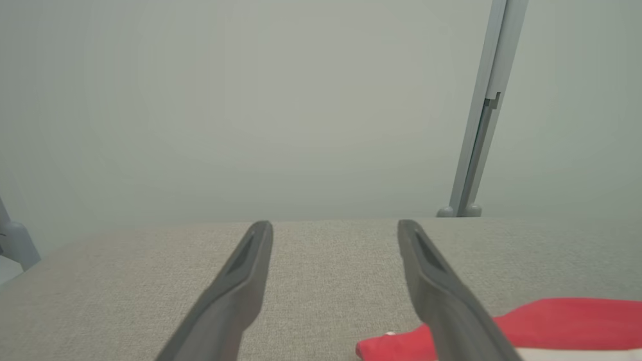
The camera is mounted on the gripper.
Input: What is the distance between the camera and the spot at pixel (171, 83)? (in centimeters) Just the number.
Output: 60.0
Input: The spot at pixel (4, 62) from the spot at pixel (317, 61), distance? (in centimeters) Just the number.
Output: 54.2
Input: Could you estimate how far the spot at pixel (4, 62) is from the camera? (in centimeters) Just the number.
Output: 56.1
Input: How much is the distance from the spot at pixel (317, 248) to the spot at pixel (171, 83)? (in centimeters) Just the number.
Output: 43.9
